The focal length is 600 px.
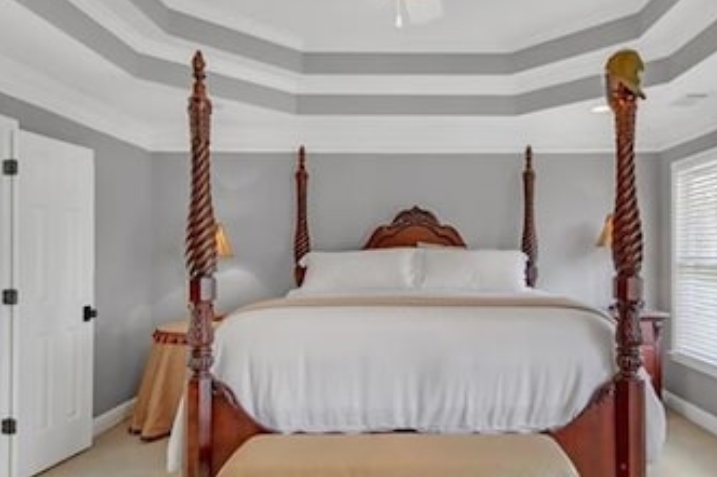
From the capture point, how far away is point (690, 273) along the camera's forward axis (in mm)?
4430

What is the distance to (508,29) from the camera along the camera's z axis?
423cm

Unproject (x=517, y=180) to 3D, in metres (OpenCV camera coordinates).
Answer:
(1.40, -0.51, 5.06)

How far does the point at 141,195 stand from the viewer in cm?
516

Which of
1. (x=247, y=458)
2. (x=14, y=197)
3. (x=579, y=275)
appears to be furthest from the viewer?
(x=579, y=275)

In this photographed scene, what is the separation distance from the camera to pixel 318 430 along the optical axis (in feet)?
8.68

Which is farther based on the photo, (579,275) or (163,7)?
(579,275)

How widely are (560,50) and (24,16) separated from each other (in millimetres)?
3223

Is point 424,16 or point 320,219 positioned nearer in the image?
point 424,16

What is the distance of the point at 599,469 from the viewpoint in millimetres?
2501

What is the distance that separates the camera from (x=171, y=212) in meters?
5.26

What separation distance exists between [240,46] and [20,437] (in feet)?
9.18

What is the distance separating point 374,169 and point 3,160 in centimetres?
262

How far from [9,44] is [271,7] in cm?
152

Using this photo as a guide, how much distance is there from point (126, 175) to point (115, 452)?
2.09 meters

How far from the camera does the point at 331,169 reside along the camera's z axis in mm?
5179

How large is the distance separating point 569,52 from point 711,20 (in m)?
1.18

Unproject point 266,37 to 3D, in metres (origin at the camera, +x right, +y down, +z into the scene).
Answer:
(-0.64, -1.46, 4.48)

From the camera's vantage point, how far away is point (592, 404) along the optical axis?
8.20 feet

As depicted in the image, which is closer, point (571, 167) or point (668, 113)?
point (668, 113)

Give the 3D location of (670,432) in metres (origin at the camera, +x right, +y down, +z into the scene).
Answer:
(2.22, 1.38, 3.97)

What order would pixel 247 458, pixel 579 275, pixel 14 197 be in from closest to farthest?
pixel 247 458
pixel 14 197
pixel 579 275

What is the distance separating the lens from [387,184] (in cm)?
514
